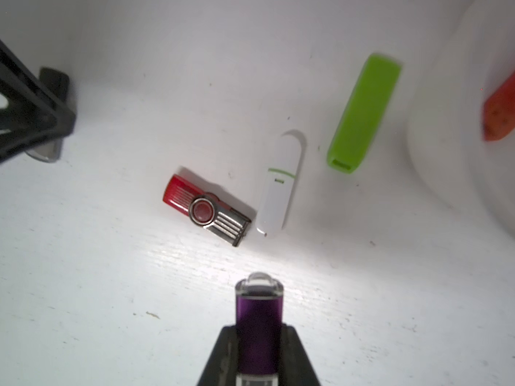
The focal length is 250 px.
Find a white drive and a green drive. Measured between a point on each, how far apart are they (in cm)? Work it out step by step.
White drive: pixel (281, 187), depth ≈ 14.3 cm
Green drive: pixel (362, 111), depth ≈ 13.2 cm
Difference across the image ≈ 5.7 cm
Depth difference = 14.3 - 13.2 = 1.1 cm
Distance = √(difference across the image² + depth difference²) = √(5.7² + 1.1²) = 5.8 cm
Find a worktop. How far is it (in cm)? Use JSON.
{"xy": [89, 285], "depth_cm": 16.6}
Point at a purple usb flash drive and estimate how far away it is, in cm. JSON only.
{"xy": [259, 312], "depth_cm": 8.5}
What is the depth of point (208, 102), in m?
0.141
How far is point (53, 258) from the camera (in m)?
0.165
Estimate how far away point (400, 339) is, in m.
0.151
